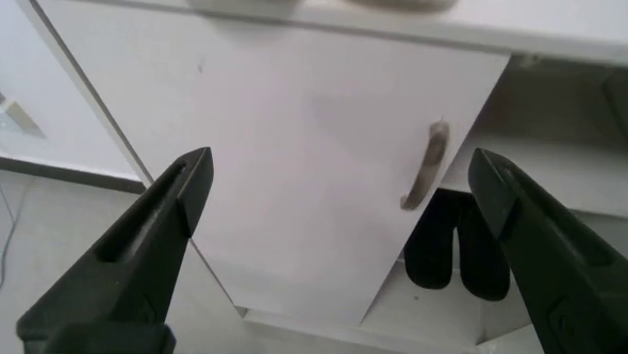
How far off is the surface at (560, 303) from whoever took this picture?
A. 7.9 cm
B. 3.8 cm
A
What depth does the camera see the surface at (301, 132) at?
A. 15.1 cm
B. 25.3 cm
B
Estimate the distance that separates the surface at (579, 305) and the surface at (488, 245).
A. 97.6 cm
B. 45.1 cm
B
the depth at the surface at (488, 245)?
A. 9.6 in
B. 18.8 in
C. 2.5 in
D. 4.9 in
B
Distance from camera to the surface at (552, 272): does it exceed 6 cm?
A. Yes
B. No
A
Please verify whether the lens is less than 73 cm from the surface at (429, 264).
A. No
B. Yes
B
